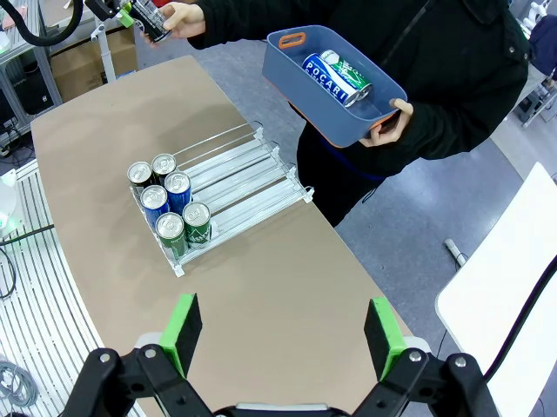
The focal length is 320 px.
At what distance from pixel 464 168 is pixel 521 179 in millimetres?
936

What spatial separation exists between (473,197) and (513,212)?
1412mm

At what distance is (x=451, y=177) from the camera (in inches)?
87.36

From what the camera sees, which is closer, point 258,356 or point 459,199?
point 258,356

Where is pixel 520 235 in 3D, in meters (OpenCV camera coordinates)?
(0.901, 0.067, 0.915)

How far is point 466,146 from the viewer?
67.4cm

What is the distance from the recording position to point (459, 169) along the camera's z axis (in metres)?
2.282

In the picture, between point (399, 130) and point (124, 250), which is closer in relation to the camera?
point (399, 130)

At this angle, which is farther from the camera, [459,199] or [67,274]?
[459,199]

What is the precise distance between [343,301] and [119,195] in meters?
0.586

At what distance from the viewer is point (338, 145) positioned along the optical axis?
1.964ft

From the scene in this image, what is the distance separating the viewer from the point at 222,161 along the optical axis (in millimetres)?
787

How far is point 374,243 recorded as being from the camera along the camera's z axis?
183.1 centimetres

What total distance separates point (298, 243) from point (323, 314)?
173mm

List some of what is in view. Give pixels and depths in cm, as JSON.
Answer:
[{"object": "green can", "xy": [352, 75], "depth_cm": 62.1}]

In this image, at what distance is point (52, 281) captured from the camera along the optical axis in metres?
0.687

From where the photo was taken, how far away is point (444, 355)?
1.582 metres

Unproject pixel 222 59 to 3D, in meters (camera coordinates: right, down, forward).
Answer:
(-0.432, -1.248, 2.230)
